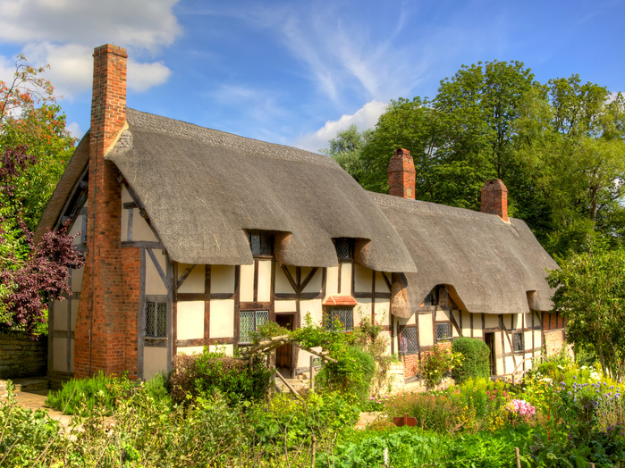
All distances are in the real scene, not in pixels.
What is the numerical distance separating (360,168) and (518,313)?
18596 mm

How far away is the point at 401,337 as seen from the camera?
16032mm

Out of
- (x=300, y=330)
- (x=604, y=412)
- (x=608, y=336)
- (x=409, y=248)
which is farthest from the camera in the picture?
(x=409, y=248)

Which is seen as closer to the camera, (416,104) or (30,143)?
(30,143)

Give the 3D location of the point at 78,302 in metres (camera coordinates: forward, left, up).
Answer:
(12.87, 4.87, -1.42)

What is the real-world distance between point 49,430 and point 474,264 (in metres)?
15.3

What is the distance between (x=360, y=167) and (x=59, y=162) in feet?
67.5

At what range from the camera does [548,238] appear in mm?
28063

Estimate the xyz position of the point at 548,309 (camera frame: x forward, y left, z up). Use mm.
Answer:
(20463, -7830, -2501)

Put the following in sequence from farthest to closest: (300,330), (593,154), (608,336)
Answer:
(593,154)
(608,336)
(300,330)

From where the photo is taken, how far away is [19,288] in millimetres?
11196

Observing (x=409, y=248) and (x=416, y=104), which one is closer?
(x=409, y=248)

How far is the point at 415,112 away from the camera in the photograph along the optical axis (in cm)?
2891

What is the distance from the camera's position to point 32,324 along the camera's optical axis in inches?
496

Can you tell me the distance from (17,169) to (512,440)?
415 inches

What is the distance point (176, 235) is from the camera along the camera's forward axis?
10.8 m

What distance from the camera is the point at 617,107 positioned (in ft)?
94.2

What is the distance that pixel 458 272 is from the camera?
687 inches

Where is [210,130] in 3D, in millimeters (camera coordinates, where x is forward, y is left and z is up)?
(14587, 2416, 2451)

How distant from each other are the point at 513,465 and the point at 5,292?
7236 mm

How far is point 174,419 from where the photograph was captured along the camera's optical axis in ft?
19.6

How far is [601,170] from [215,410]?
24717mm

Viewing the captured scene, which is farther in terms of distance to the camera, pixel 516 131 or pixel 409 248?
pixel 516 131
